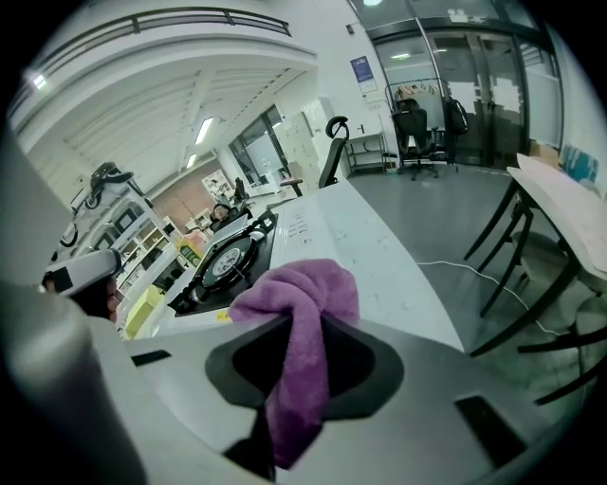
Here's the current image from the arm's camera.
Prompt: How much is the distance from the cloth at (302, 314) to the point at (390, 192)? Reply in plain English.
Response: Estimated: 223.7 cm.

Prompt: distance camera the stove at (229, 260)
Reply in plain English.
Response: It's about 26.1 cm away.

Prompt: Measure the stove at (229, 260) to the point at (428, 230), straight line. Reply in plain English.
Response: They're about 159.0 cm apart.

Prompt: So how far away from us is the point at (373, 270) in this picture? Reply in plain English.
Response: Depth: 20.9 cm.

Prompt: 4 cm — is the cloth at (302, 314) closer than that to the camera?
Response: Nope.

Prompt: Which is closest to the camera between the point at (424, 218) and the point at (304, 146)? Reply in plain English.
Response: Pretty sure it's the point at (424, 218).

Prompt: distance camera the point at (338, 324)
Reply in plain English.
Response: That's 7.9 cm.

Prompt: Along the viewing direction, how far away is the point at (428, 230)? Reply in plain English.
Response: Around 114.2 cm.

